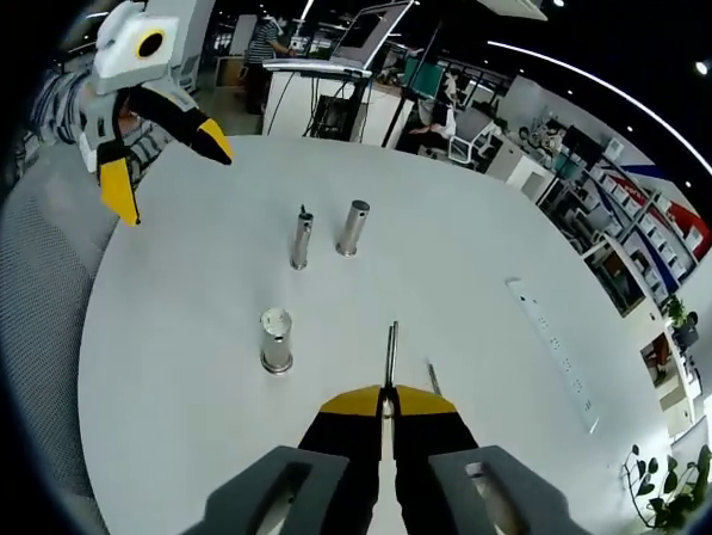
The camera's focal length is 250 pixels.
whether the spot at pixel x=534, y=149 is farther from the viewer than the spot at pixel x=285, y=345
Reply YES or NO.
YES

dist the spot at pixel x=214, y=104 to the spot at pixel x=534, y=149? Answer in m.
5.17 metres

If I'm looking through this camera, how far away is the spot at pixel x=296, y=96? Answer in m.
1.56 metres

From where the camera sits, does the spot at pixel x=214, y=104 lie nearer than the spot at pixel x=439, y=111? Reply YES or NO.
NO

The spot at pixel x=511, y=131: more than 1.9 metres from the lens or not? Reply YES or NO.
YES

i need the depth for the spot at pixel x=441, y=73
Answer in m.
1.25 metres

